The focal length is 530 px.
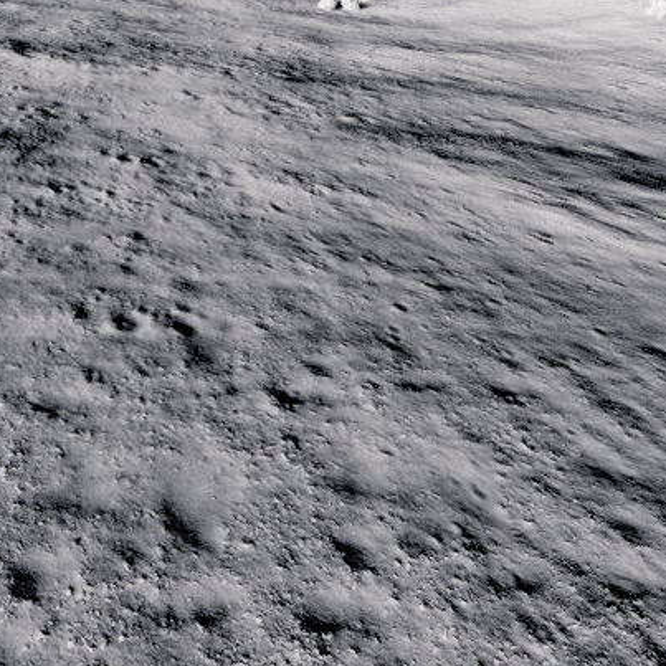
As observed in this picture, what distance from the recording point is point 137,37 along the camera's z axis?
48.3 meters

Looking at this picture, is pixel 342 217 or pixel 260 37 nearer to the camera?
pixel 342 217

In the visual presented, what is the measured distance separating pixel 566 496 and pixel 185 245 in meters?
11.0

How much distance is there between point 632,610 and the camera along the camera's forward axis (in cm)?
660

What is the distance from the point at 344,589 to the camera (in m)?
6.53

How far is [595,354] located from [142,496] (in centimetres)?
964

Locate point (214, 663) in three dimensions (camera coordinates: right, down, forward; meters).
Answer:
(-1.33, 3.69, 5.67)

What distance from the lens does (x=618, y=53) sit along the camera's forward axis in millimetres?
57363

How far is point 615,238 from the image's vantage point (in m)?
17.5

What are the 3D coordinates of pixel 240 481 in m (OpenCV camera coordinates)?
(-1.40, 2.26, 7.85)

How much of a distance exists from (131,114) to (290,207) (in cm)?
1302

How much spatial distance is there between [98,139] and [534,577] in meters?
22.2

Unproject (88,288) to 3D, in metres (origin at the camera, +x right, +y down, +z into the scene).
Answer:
(-5.58, -0.98, 12.16)

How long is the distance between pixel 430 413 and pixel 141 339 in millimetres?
5902

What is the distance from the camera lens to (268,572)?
21.8ft

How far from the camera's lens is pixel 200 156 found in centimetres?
2115

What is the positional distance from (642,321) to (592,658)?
366 inches

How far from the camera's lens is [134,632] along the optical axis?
232 inches

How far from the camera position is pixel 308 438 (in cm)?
872

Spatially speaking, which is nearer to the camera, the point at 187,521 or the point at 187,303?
the point at 187,521

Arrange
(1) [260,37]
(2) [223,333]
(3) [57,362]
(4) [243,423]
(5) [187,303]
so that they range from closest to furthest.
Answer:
(4) [243,423] < (3) [57,362] < (2) [223,333] < (5) [187,303] < (1) [260,37]

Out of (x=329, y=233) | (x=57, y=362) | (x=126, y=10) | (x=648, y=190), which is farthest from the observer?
(x=126, y=10)

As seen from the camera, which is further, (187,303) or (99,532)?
(187,303)
